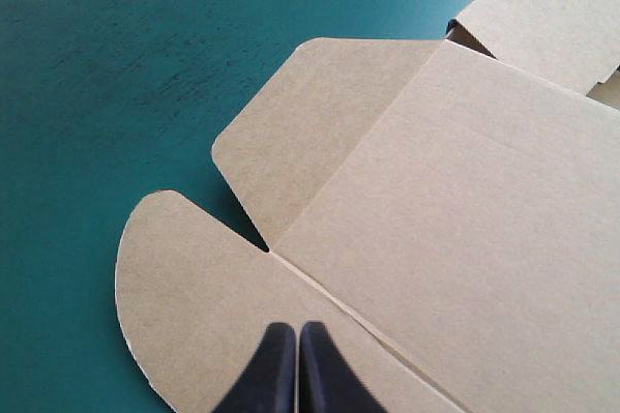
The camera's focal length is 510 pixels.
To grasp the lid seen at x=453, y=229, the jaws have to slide right.
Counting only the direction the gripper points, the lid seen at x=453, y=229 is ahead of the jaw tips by 17.0 cm.
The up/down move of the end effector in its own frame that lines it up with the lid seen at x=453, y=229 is 3.3 cm down.
